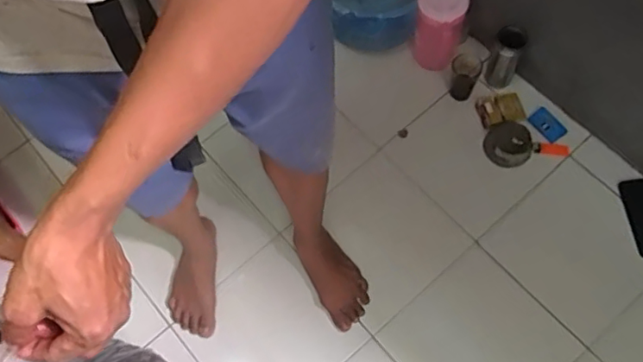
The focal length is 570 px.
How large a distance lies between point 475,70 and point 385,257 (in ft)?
1.453

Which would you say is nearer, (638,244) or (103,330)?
(103,330)

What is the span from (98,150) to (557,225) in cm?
101.0

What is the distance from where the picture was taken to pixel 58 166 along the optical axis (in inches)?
50.06

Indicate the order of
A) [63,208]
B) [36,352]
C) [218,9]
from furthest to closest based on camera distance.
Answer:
[36,352] > [63,208] > [218,9]

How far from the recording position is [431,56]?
1.241 meters

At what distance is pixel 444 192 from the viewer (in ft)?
3.932

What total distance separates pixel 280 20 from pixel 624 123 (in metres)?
1.021

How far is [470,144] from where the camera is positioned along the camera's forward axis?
1223 millimetres

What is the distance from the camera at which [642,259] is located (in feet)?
3.583

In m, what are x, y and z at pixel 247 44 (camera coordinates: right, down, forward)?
(-0.042, -0.077, 0.327)

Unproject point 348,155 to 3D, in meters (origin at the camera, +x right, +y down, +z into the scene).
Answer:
(0.060, -0.055, 1.275)

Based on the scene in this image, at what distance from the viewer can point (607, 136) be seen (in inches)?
46.22

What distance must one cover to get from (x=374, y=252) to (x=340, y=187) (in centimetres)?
16.5

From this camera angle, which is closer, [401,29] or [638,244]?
[638,244]

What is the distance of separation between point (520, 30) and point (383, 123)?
341 millimetres

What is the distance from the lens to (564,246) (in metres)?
1.130

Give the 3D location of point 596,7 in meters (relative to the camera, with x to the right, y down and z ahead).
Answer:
(0.492, -0.309, 1.027)

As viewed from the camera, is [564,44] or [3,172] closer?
[564,44]

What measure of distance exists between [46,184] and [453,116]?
2.998 feet

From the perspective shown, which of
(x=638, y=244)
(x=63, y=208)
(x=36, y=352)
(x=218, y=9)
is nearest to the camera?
(x=218, y=9)

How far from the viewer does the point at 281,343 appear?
3.656 feet

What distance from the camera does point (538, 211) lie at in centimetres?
116.3
